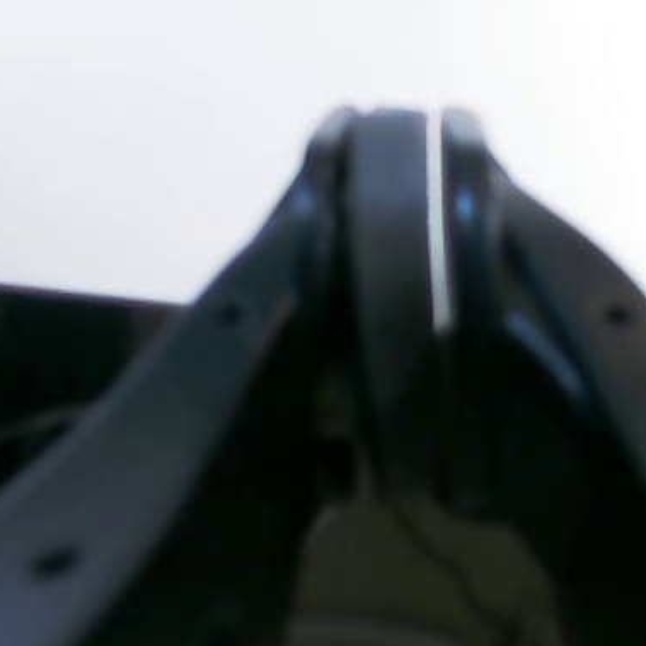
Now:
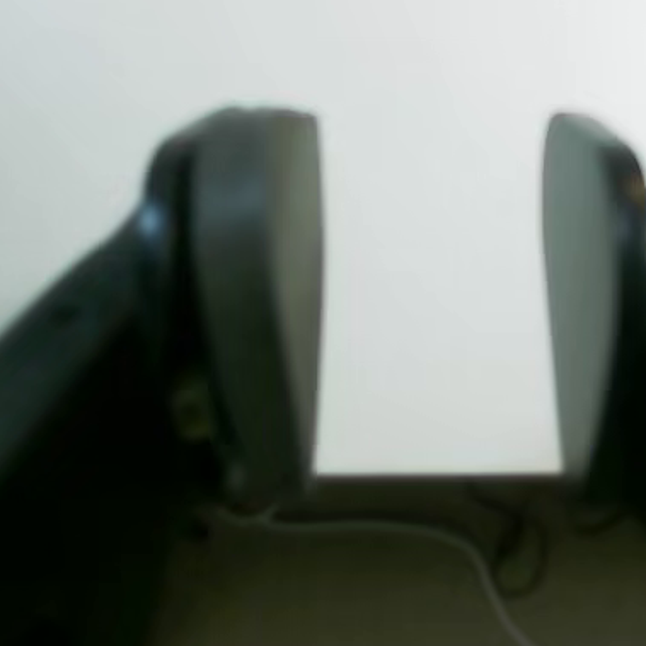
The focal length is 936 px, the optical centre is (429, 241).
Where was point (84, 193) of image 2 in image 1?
[174, 46]
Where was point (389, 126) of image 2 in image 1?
[434, 21]
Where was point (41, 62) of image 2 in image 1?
out of view
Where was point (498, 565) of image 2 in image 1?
out of view
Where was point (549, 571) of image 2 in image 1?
out of view
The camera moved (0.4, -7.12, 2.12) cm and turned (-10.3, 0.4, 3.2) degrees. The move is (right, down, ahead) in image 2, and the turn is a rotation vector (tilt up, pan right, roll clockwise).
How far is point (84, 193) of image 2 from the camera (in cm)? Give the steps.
In image 1: (174, 46)
Lens distortion: small
Without the rotation = (174, 46) rotated by (10.3, -0.4, -3.2) degrees = (137, -123)
Disparity in y = -123 - 193 = -316 px
Pixels from centre = -123 - 241 = -364 px
Depth = (focal length · move down - pixels from centre · move ahead) / disparity = (936 · (-7.12) - (-364) · 2.12) / (-316) = (-6664.32 - (-771.68)) / (-316) = -5892.64 / (-316) = 18.6 cm
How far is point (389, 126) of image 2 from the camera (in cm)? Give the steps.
In image 1: (434, 21)
Lens distortion: small
Without the rotation = (434, 21) rotated by (10.3, -0.4, -3.2) degrees = (410, -166)
Disparity in y = -166 - 126 = -292 px
Pixels from centre = -166 - 241 = -407 px
Depth = (focal length · move down - pixels from centre · move ahead) / disparity = (936 · (-7.12) - (-407) · 2.12) / (-292) = (-6664.32 - (-862.84)) / (-292) = -5801.48 / (-292) = 19.9 cm
